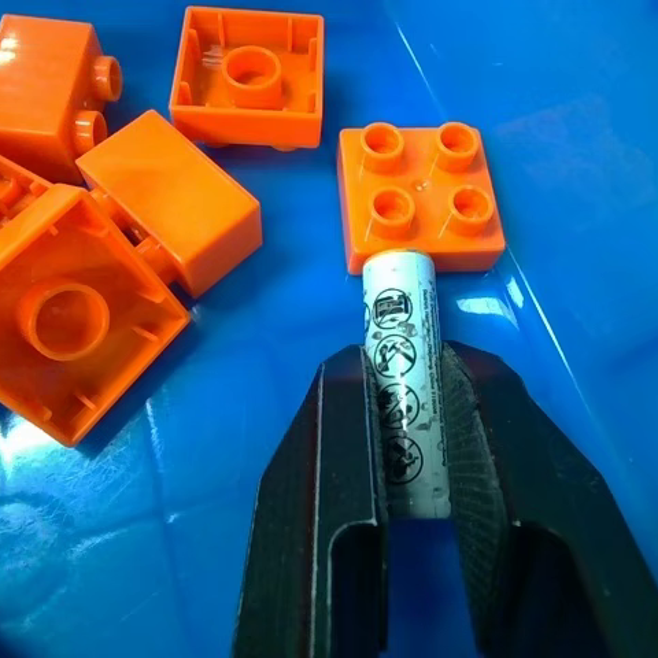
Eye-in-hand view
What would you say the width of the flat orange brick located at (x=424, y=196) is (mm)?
roughly 33 millimeters
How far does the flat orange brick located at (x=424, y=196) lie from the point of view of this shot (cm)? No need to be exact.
It's about 12 centimeters away.
